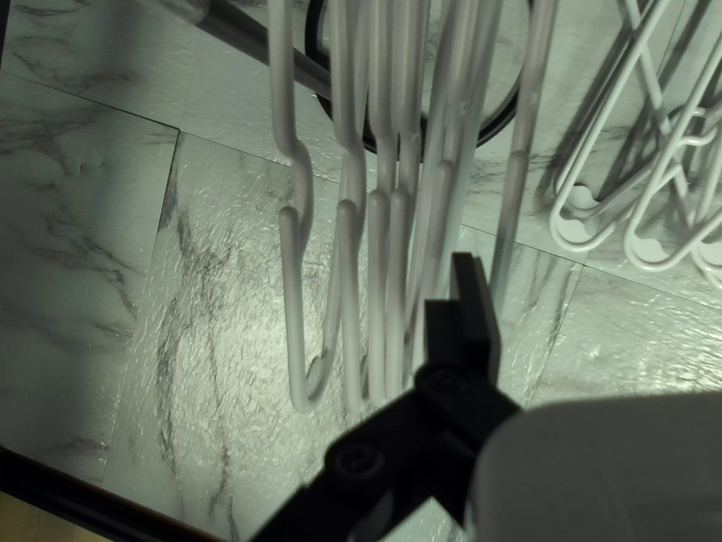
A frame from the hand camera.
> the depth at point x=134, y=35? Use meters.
Depth: 0.421 m.
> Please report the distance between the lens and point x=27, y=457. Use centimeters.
The depth is 49.7 cm.
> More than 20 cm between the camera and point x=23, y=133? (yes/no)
Yes
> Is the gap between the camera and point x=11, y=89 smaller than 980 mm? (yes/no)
Yes
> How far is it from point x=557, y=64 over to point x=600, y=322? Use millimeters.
About 172 mm, straight-line.
